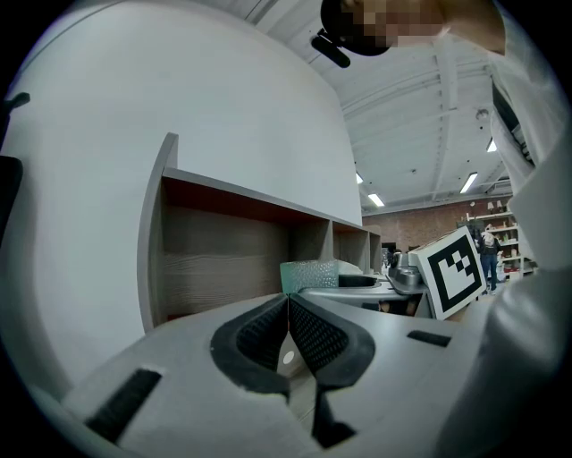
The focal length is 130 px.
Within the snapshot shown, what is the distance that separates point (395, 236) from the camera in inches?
160.69

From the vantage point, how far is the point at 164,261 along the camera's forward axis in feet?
0.603

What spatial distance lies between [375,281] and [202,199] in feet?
0.878

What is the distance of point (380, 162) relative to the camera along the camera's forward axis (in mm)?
2247

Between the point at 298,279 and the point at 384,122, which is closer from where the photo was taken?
the point at 298,279

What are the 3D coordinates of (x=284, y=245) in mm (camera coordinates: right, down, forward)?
(-6, 48, 372)

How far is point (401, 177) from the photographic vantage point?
8.423 ft

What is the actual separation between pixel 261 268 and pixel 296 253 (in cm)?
10.1

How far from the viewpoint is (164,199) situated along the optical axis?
0.142 m

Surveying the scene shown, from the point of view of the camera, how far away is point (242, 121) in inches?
12.17

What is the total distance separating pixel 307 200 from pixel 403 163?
3105 mm

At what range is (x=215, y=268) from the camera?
0.811 feet

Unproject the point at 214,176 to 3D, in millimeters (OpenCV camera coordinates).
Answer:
(-154, -110, 256)

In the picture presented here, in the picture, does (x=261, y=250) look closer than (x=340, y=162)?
Yes

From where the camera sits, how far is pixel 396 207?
4.024 metres

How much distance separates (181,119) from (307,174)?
41.5 cm

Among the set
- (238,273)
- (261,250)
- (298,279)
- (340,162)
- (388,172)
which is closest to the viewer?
(298,279)

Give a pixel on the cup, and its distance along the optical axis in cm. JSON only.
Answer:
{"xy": [310, 275], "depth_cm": 15.8}
